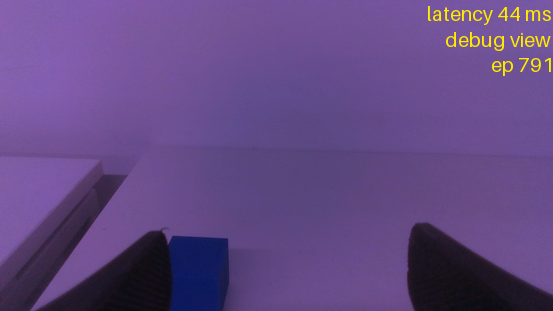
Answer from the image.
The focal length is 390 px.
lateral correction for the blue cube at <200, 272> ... 6.4 cm to the left
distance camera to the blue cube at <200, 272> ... 30.8 cm
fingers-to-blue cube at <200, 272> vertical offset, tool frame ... 12.4 cm down
